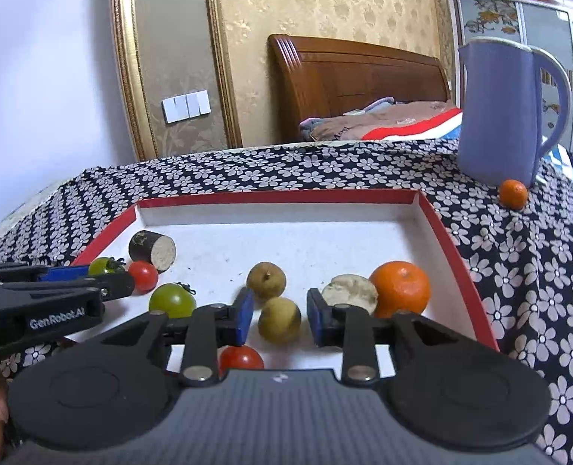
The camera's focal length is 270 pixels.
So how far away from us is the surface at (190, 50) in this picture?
80.7 cm.
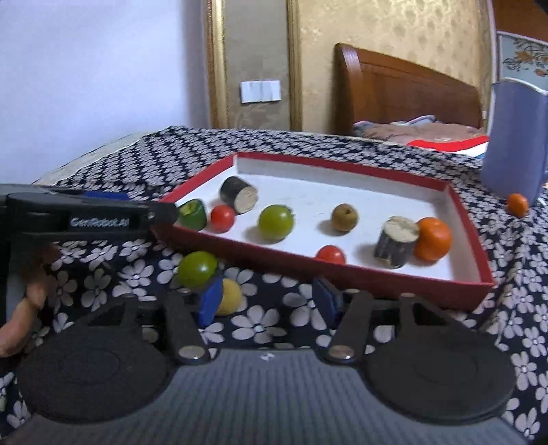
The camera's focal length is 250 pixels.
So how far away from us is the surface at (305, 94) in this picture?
110.5 cm.
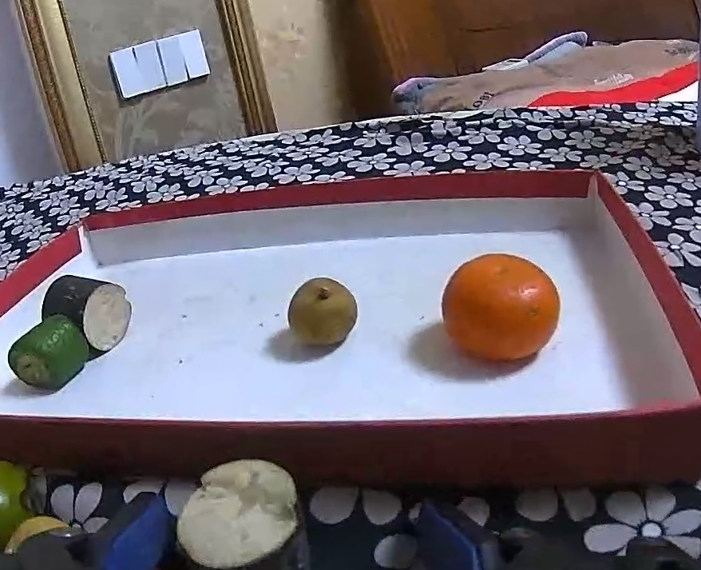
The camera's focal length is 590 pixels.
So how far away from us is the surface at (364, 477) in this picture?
16.7 cm.
